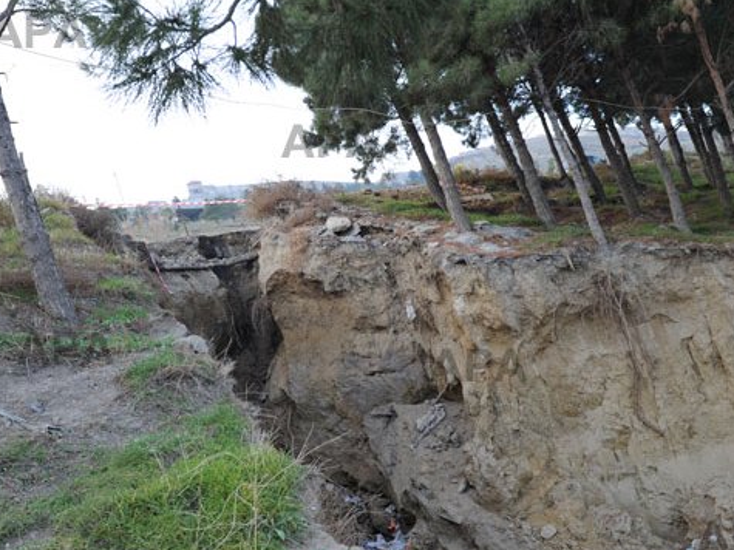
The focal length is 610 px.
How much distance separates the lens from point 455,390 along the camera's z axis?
10685mm

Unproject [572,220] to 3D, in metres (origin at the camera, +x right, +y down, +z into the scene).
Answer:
(4.49, -1.19, 13.07)

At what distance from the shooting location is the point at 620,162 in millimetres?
12727

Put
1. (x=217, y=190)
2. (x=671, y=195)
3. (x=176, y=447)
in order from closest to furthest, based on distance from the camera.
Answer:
(x=176, y=447) < (x=671, y=195) < (x=217, y=190)

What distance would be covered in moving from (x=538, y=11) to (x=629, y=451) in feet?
23.3

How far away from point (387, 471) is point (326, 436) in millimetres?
1938

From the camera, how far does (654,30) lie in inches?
406

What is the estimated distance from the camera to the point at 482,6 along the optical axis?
8.58 metres

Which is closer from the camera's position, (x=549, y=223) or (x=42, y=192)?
(x=549, y=223)

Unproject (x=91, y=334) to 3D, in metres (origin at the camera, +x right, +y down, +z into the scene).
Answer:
(-3.49, 0.76, 7.86)

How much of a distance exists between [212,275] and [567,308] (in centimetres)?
825

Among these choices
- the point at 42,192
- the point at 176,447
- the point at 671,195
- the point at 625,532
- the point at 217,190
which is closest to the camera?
the point at 176,447

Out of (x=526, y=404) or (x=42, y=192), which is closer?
(x=526, y=404)

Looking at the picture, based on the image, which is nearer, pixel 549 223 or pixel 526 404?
pixel 526 404

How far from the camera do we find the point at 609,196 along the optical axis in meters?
15.6

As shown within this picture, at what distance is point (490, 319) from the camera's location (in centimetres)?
942

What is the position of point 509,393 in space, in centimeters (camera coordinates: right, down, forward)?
(226, 188, 950)

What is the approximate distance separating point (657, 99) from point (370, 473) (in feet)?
30.5

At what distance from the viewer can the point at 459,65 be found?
29.1 feet

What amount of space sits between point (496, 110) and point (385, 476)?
8.40m

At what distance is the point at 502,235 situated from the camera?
10.6 m

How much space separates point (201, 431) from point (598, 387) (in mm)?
6698

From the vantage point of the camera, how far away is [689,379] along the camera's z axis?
937 cm
